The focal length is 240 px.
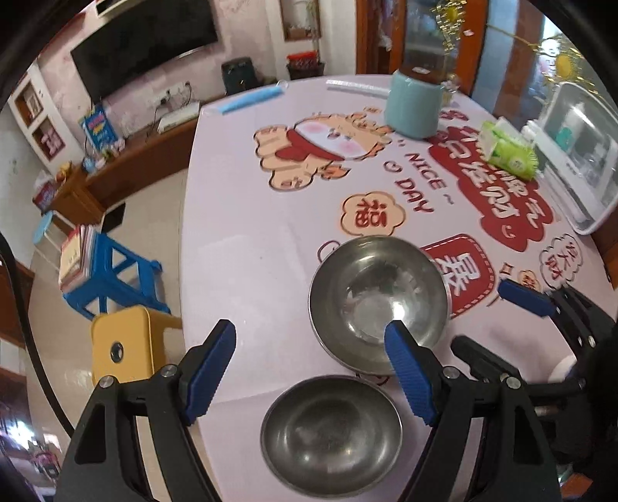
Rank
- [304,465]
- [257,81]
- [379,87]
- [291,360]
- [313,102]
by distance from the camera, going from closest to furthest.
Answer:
1. [304,465]
2. [291,360]
3. [313,102]
4. [379,87]
5. [257,81]

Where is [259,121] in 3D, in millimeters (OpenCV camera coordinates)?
(-106, -307, 447)

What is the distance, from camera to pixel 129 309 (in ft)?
1.899

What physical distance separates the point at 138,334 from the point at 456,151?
0.920 meters

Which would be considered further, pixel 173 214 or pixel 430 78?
pixel 173 214

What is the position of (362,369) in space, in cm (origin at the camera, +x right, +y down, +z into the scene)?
(4.1, 8.1, 16.3)

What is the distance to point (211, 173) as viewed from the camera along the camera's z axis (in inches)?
14.73

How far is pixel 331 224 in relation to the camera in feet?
0.987

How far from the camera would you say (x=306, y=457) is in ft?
0.495

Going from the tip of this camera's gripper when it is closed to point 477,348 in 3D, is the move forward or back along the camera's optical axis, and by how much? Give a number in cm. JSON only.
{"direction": "back", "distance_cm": 2.0}

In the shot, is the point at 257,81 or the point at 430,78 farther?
the point at 257,81

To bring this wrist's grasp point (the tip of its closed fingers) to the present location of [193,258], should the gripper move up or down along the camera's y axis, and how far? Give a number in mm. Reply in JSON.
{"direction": "up", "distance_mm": 39}

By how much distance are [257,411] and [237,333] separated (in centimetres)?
8.8

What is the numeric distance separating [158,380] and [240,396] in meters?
0.173

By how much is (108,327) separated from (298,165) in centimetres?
75.6

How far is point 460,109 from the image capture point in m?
0.474

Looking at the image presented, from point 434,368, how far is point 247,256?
0.249m

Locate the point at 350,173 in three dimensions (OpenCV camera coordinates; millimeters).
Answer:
(65, -137, 344)

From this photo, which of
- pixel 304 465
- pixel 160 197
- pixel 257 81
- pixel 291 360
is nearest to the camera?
pixel 304 465

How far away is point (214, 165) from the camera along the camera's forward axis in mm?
384

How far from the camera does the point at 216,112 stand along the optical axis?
50.2 centimetres

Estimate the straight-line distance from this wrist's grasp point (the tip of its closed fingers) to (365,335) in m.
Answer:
0.088

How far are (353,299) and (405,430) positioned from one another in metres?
0.151

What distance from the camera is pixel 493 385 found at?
0.063 meters

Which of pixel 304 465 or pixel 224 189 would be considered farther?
pixel 224 189

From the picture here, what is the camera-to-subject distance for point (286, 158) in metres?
0.372

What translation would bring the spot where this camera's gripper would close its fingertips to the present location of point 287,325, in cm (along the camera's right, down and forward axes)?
(-2.1, 3.2, 11.4)
